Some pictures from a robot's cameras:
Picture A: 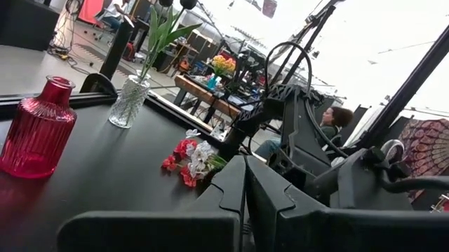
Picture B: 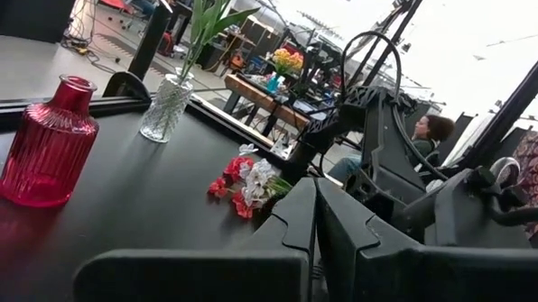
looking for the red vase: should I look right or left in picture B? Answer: left
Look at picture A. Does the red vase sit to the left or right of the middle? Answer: left
